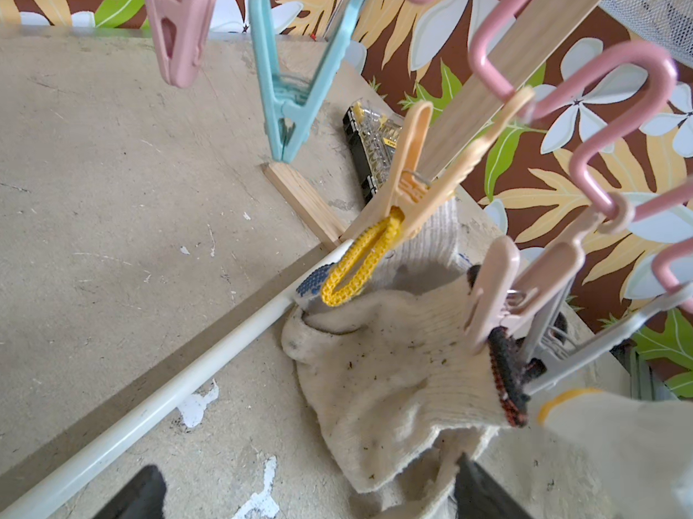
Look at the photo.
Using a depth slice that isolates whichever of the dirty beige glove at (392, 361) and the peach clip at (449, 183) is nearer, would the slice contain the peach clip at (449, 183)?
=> yes
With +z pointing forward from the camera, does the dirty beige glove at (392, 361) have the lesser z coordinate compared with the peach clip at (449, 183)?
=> no
